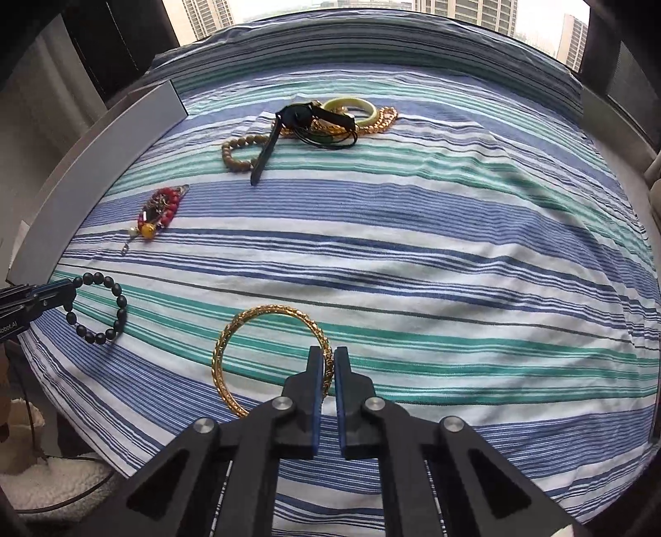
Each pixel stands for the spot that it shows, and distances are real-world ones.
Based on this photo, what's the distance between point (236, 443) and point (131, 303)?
23.9 cm
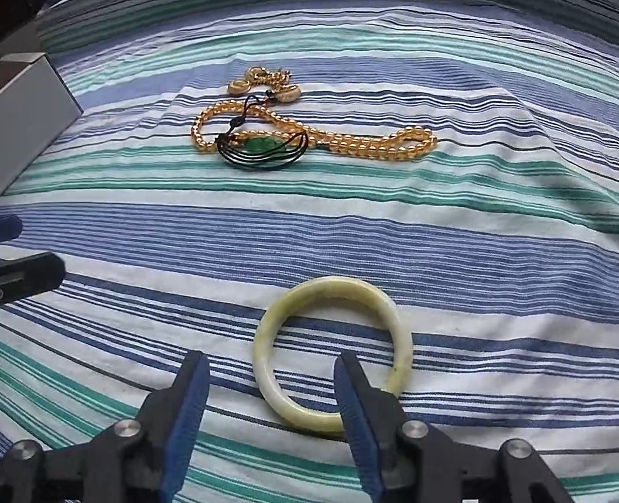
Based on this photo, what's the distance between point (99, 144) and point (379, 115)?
28.1 cm
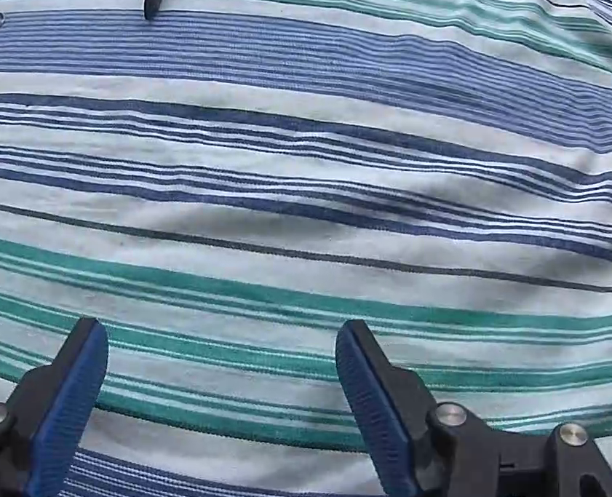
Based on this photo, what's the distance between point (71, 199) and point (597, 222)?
22.3 cm
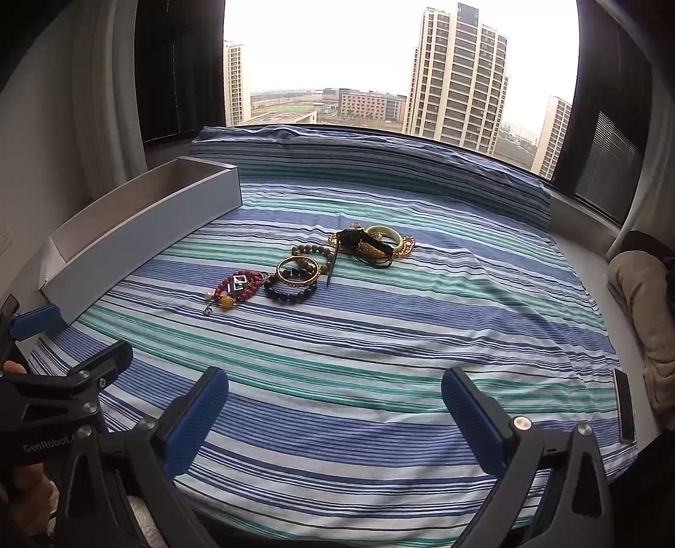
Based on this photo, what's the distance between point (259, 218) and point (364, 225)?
23.1 cm
